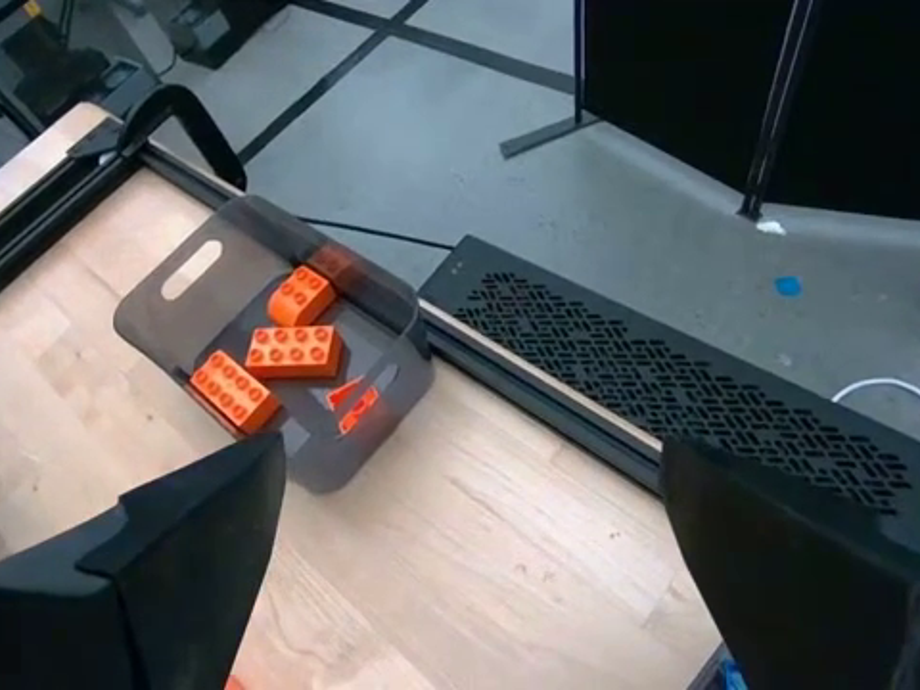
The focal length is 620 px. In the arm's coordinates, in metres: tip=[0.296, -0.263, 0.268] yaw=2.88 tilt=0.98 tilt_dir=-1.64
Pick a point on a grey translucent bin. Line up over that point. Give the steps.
Grey translucent bin: pixel (183, 326)
Going straight down, the gripper lands at: (587, 657)
Offset right in the picture ~ -0.267 m
Offset up in the picture ~ 0.231 m
Picture right, in the arm's axes = (cos(yaw), sin(yaw)) = (cos(2.88), sin(2.88)) = (-0.966, 0.259)
Picture up, in the arm's axes = (-sin(yaw), cos(yaw)) = (-0.259, -0.966)
Move = offset right * picture right + offset up * picture up = -0.267 * (-0.966, 0.259) + 0.231 * (-0.259, -0.966) = (0.198, -0.292) m
Target = tip + move = (0.296, -0.263) + (0.198, -0.292) = (0.494, -0.555) m
Distance to move = sqrt(0.198**2 + (-0.292)**2) = 0.353 m
Lined up to begin with (within 0.02 m)? 0.353 >= 0.02, so no
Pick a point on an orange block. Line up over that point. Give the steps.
Orange block: pixel (238, 395)
Going straight down, the gripper lands at: (587, 657)
Offset right in the picture ~ -0.214 m
Offset up in the picture ~ 0.169 m
Picture right, in the arm's axes = (cos(yaw), sin(yaw)) = (cos(2.88), sin(2.88)) = (-0.966, 0.259)
Picture up, in the arm's axes = (-sin(yaw), cos(yaw)) = (-0.259, -0.966)
Move = offset right * picture right + offset up * picture up = -0.214 * (-0.966, 0.259) + 0.169 * (-0.259, -0.966) = (0.163, -0.219) m
Target = tip + move = (0.296, -0.263) + (0.163, -0.219) = (0.459, -0.482) m
Distance to move = sqrt(0.163**2 + (-0.219)**2) = 0.273 m
Lined up to begin with (within 0.02 m)? 0.273 >= 0.02, so no
